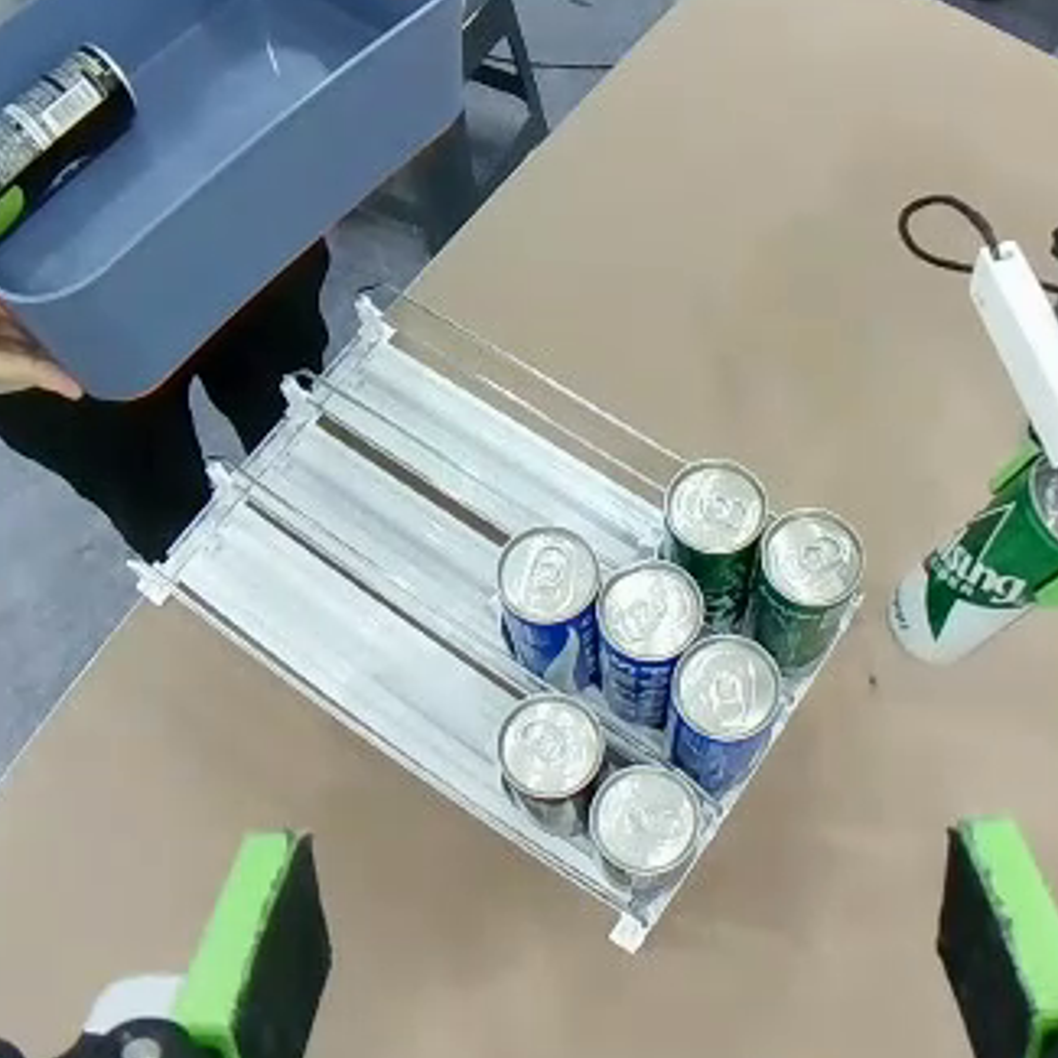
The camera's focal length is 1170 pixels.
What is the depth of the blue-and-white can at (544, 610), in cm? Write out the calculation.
True size ≈ 4.4 cm
Edge pixels: (502, 610), (594, 610)
Size in the image = 594 − 502 = 92 px
Depth = focal length × true size / size in the image = 1170 × 4.4 / 92 = 56.0 cm
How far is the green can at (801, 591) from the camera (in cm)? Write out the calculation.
True size ≈ 4.6 cm
Edge pixels: (758, 571), (844, 611)
Size in the image = √((844 − 758)² + (611 − 571)²) = 95 px
Depth = focal length × true size / size in the image = 1170 × 4.6 / 95 = 56.7 cm
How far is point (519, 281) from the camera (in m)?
0.809
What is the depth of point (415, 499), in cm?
72.9
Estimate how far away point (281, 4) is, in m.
0.658
